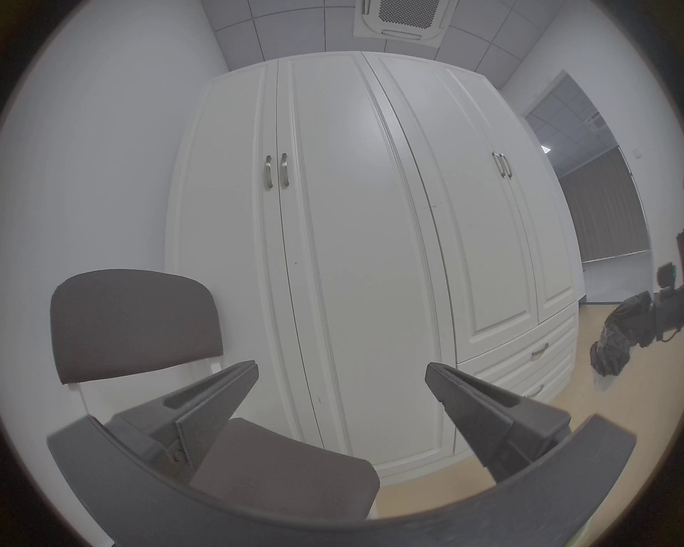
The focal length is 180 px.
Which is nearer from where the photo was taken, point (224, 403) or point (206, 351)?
point (224, 403)

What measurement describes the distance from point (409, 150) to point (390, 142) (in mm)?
64

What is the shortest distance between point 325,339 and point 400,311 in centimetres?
19.5

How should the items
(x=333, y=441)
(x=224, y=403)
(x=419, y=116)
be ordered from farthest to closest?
(x=419, y=116) → (x=333, y=441) → (x=224, y=403)

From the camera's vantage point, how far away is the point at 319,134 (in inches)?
18.56

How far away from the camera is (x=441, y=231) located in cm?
45.7

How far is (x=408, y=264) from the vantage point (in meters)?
0.446

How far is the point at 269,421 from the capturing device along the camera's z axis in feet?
1.305

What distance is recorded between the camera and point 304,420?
1.319 feet

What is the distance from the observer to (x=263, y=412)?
400 mm

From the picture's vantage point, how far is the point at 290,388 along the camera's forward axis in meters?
0.409

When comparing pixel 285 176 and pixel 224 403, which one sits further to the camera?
pixel 285 176

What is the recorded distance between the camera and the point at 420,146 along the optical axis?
48.0 centimetres

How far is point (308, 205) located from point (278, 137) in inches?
10.49

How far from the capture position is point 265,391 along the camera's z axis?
406mm

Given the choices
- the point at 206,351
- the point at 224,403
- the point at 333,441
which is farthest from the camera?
the point at 333,441

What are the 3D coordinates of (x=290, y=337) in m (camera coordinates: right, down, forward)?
(-0.122, 0.150, 0.421)

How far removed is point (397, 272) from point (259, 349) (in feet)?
1.282

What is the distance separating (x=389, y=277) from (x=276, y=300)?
10.93 inches

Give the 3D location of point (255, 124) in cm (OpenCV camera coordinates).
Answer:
(-28.4, -49.6, 47.1)

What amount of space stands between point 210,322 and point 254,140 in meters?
0.542

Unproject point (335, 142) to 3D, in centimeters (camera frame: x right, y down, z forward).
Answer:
(-1.7, -38.7, 47.0)
